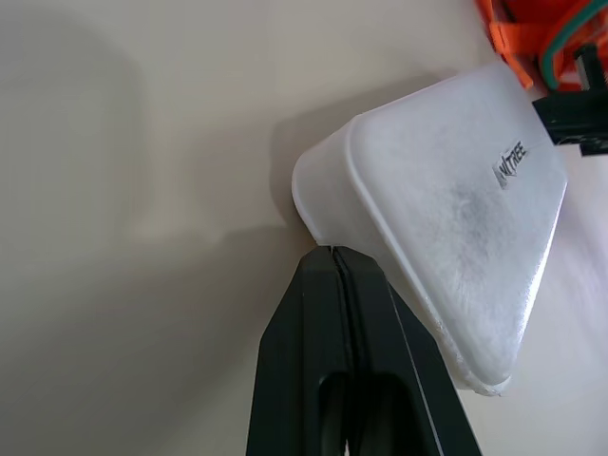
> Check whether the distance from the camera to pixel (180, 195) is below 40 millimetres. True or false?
false
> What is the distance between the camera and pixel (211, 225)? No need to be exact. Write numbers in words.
ninety-four millimetres
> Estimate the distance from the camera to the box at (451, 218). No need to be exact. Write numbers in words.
one hundred four millimetres
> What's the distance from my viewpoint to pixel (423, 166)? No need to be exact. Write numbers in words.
one hundred five millimetres
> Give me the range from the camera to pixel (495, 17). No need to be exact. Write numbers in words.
three hundred eighteen millimetres
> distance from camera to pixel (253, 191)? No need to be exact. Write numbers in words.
one hundred five millimetres
